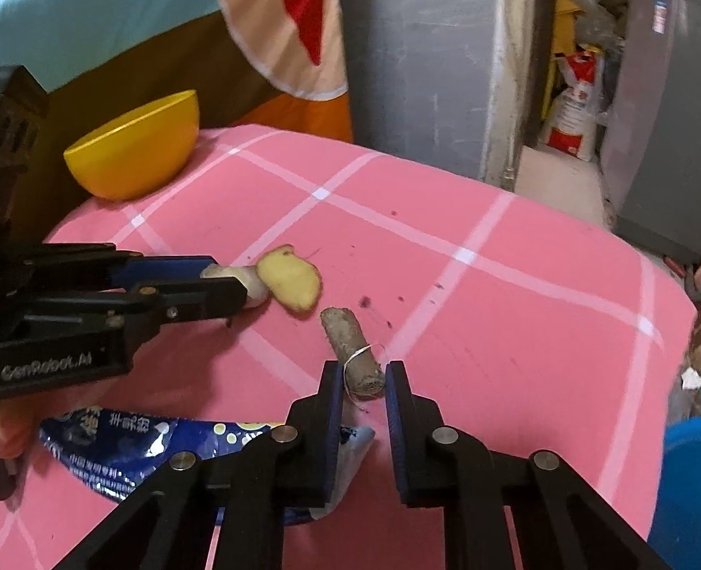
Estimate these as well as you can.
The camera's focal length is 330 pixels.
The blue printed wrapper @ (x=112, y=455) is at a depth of 3.9 inches.
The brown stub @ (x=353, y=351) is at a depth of 5.0 inches.
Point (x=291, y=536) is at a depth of 3.6 inches.
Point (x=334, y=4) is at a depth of 13.5 inches.
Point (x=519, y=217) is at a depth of 7.3 inches.
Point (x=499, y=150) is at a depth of 21.2 inches.
